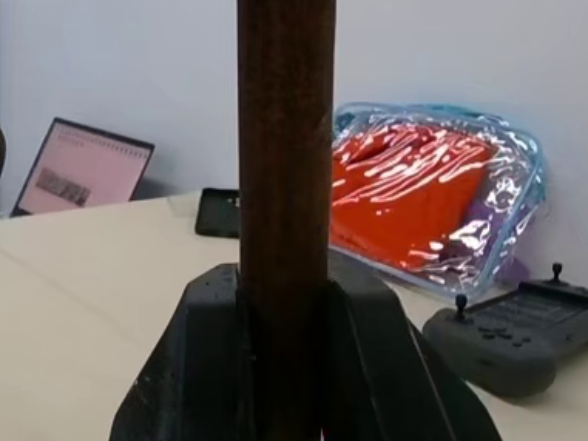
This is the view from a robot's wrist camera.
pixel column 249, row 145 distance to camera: 7.8 cm.
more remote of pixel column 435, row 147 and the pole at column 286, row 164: Pixel column 435, row 147.
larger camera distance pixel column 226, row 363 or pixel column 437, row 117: Pixel column 437, row 117.
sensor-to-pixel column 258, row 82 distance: 7.4 cm.
